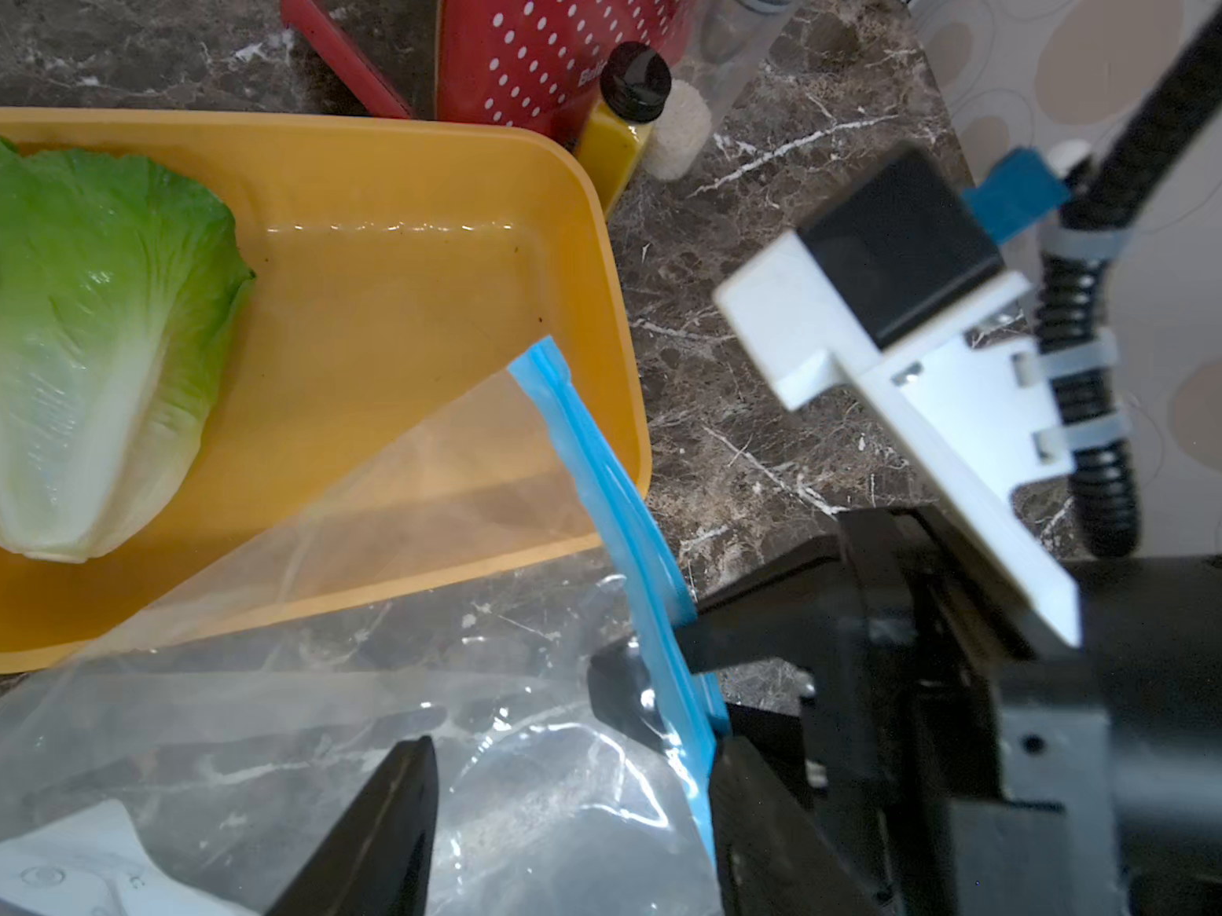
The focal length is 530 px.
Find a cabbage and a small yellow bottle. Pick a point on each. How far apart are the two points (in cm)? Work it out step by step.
Cabbage: pixel (85, 345), depth ≈ 23.0 cm
Small yellow bottle: pixel (635, 76), depth ≈ 32.0 cm
Gap across the image ≈ 30.5 cm
Depth gap = 32.0 − 23.0 = 9.0 cm
Distance = √(gap across the image² + depth gap²) = √(30.5² + 9.0²) = 31.8 cm
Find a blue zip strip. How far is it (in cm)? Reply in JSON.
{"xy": [693, 708], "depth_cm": 14.0}
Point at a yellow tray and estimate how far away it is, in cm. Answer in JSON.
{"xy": [426, 250], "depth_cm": 36.8}
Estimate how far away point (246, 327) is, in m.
0.327
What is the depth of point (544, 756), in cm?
33.6
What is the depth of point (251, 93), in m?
0.360
